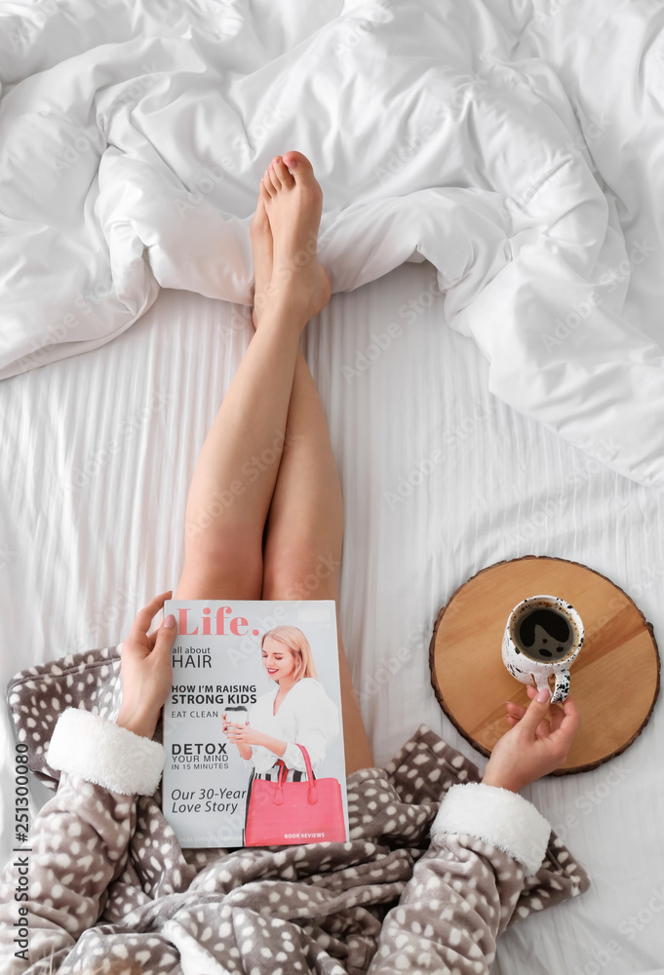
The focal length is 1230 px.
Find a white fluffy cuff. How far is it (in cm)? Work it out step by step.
Location: (495, 821)
Endpoints: (444, 799), (547, 844)
Size in the image = sqrt((547 - 444)^2 + (844 - 799)^2) = 112 px
Real size ≈ 12.6 cm
Depth = focal length * real size / size in the image = 1230 * 12.6 / 112 = 138.4 cm
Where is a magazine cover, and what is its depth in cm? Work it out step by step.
Location: (253, 724)
Endpoints: (252, 602), (257, 845)
Size in the image = sqrt((257 - 252)^2 + (845 - 602)^2) = 243 px
Real size ≈ 27.9 cm
Depth = focal length * real size / size in the image = 1230 * 27.9 / 243 = 141.2 cm
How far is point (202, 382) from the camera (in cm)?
171.1
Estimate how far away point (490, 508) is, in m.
1.643
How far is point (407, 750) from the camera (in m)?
1.472
